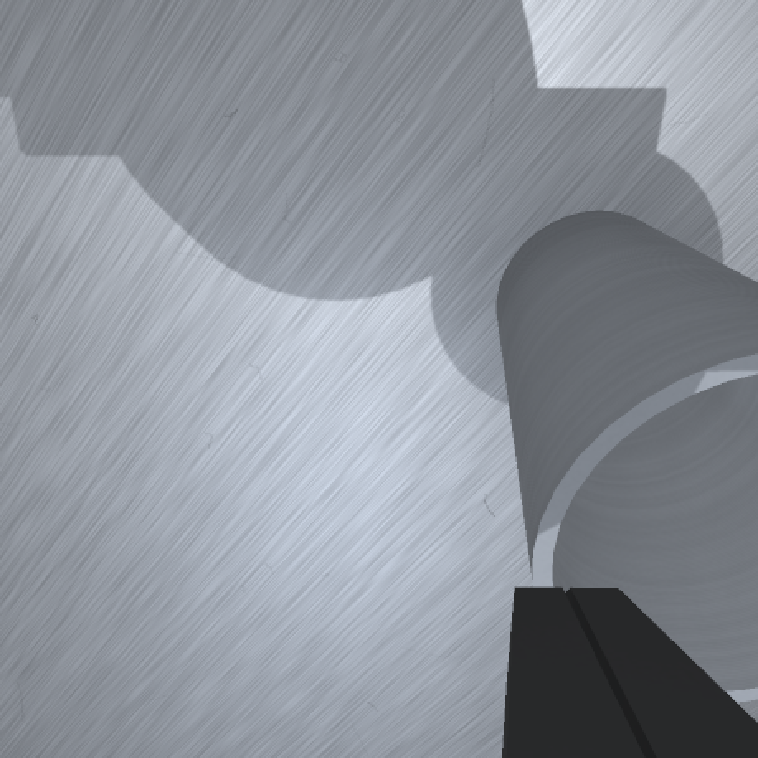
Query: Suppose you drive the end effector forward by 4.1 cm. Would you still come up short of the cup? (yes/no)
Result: yes
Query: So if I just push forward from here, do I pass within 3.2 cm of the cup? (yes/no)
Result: no
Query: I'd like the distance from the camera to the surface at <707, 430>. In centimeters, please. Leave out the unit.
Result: 17.6
